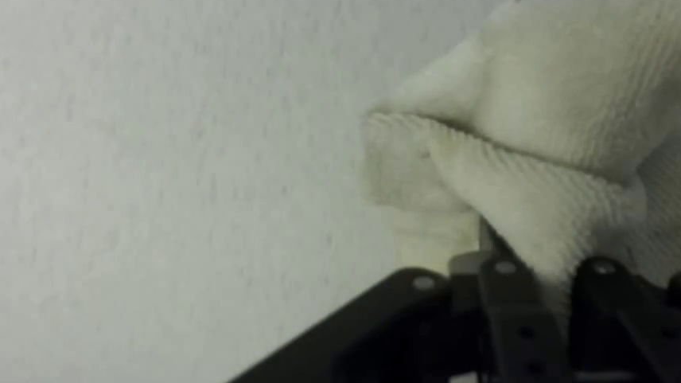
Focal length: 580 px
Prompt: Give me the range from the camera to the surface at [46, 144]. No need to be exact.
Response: Approximately 31 cm.

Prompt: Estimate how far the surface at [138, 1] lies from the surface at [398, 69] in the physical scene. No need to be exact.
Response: Approximately 12 cm.

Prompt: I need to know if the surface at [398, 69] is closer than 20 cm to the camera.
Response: No.

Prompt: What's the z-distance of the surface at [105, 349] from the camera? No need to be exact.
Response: Approximately 38 cm.

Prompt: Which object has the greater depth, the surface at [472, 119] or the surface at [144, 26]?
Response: The surface at [144, 26].

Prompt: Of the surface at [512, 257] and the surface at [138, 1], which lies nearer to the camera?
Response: The surface at [512, 257].

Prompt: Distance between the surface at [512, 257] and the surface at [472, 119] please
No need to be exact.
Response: Approximately 4 cm.

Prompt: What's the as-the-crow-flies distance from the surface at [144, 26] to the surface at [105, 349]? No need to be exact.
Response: Approximately 21 cm.

